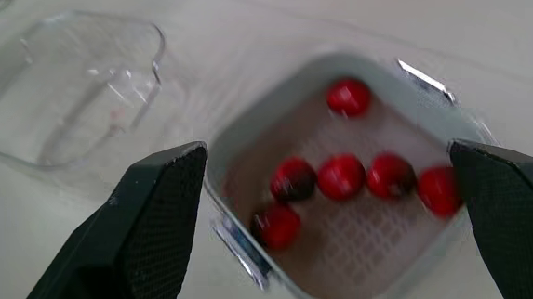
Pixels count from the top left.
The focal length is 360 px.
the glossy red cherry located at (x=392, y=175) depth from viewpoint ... 23cm
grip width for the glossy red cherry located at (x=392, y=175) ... 3cm
